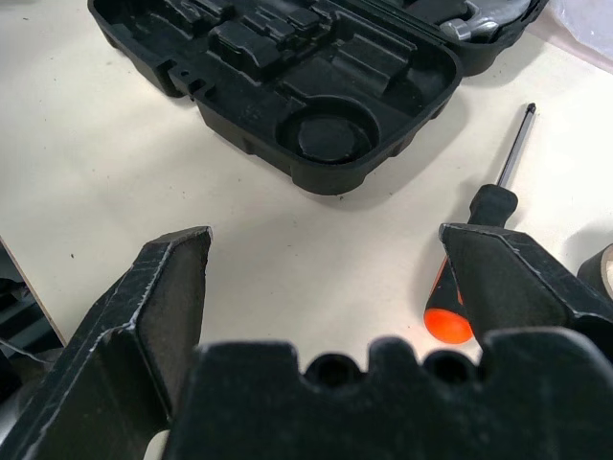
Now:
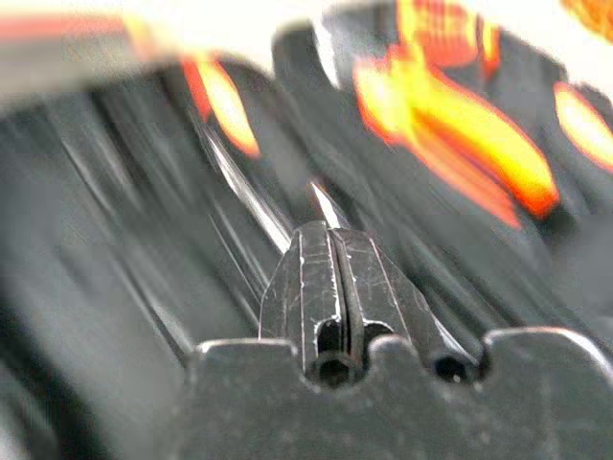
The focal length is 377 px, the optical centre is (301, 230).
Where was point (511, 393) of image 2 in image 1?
on the gripper
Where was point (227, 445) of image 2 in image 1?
on the gripper
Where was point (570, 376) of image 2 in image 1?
on the gripper
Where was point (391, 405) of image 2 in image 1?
on the gripper
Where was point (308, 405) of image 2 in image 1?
on the gripper
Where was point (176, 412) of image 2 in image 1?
on the gripper
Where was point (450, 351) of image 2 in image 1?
on the gripper
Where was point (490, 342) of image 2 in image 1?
on the gripper
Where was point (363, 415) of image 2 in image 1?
on the gripper
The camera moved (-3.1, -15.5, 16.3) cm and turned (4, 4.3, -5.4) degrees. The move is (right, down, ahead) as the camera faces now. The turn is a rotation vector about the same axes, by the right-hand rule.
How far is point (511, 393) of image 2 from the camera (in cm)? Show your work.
In image 1: it moves with the camera, so can't triangulate
Depth ≈ 4.6 cm
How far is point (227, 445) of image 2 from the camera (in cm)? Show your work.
In image 1: it moves with the camera, so can't triangulate
Depth ≈ 4.0 cm
